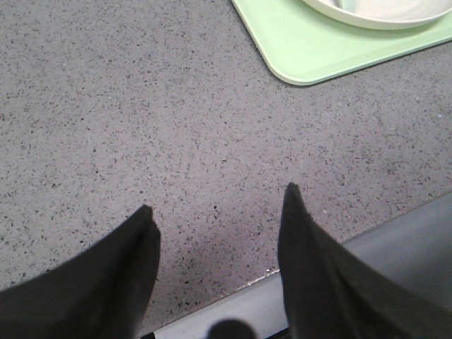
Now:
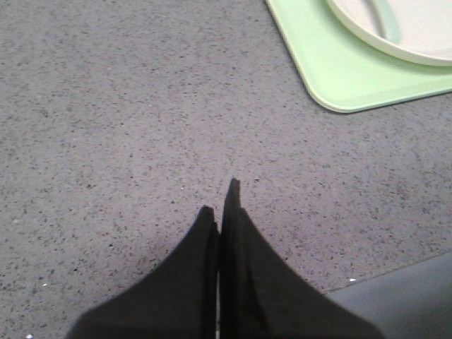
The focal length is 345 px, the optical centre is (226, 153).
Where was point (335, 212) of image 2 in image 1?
[303, 183]
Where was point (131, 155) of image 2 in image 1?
[94, 150]
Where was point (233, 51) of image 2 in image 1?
[191, 35]
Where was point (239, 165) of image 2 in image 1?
[206, 148]
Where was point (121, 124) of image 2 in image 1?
[82, 119]
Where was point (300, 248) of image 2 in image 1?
[271, 222]
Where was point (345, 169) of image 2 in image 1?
[310, 141]
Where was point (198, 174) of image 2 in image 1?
[165, 161]
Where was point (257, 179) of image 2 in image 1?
[224, 159]
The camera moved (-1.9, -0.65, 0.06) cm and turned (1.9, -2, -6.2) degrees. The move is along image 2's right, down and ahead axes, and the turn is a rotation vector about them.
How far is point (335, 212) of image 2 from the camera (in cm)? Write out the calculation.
Same point in image 1: (303, 183)
Lens distortion: small
Corrected for the turn = (303, 183) rotated by (-1.9, 2, 6.2) degrees = (312, 204)
Disparity in x = 312 - 335 = -23 px
Pixels from centre = 312 - 226 = 86 px
Depth = (focal length * move right - pixels from centre * move ahead) / disparity = (345 * (-1.9) - 86 * 0.06) / (-23) = (-655.5 - 5.16) / (-23) = -660.66 / (-23) = 28.7 cm
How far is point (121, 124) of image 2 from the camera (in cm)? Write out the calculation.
Same point in image 1: (82, 119)
Lens distortion: small
Corrected for the turn = (82, 119) rotated by (-1.9, 2, 6.2) degrees = (100, 116)
Disparity in x = 100 - 121 = -21 px
Pixels from centre = 100 - 226 = -126 px
Depth = (focal length * move right - pixels from centre * move ahead) / disparity = (345 * (-1.9) - (-126) * 0.06) / (-21) = (-655.5 - (-7.56)) / (-21) = -647.94 / (-21) = 30.9 cm
